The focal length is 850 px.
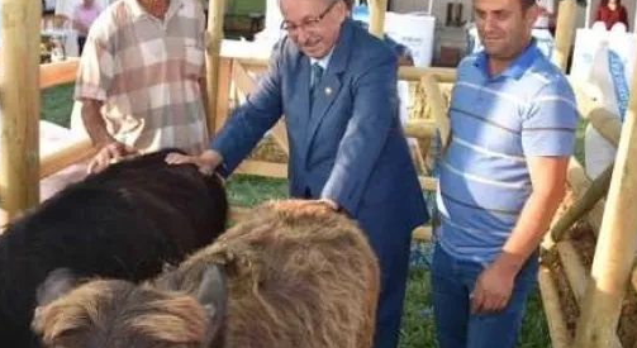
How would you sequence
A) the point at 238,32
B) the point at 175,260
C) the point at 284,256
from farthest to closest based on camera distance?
1. the point at 238,32
2. the point at 175,260
3. the point at 284,256

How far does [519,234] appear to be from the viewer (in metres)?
3.55

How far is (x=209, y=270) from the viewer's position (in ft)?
8.93

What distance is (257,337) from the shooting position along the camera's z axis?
122 inches

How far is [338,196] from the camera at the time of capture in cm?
393

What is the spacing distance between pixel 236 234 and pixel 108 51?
1.63 metres

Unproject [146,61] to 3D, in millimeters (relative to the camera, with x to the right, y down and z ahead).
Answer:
(-1007, -659, 4969)

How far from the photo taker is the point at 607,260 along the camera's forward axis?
330cm

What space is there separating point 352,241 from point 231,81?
10.7ft

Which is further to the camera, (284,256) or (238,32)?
(238,32)

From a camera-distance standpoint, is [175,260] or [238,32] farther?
[238,32]

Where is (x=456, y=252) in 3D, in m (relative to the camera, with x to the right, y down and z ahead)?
(0.64, 0.36, 3.98)

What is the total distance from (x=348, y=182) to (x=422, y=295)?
3030 millimetres

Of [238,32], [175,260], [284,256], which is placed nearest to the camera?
[284,256]

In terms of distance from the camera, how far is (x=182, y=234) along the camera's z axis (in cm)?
440

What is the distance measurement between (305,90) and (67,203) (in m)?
1.27

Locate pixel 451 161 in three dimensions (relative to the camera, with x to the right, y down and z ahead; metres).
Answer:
(0.61, -0.06, 3.99)

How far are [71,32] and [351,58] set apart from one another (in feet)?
46.5

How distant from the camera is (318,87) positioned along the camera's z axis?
4092 mm

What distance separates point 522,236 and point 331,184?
89cm

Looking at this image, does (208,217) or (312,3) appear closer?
(312,3)

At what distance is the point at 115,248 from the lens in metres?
3.94

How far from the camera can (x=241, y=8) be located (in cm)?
2551
